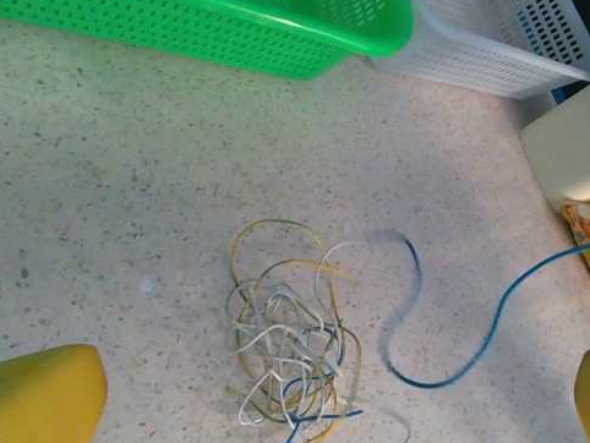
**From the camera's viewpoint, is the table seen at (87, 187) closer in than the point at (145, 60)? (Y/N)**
Y

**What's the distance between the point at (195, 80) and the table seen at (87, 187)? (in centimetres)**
12.4 cm

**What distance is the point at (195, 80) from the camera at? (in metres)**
0.370 m

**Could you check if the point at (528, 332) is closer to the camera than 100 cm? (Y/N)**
Y

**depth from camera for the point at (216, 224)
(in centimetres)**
33.3 cm

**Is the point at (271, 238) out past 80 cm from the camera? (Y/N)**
N

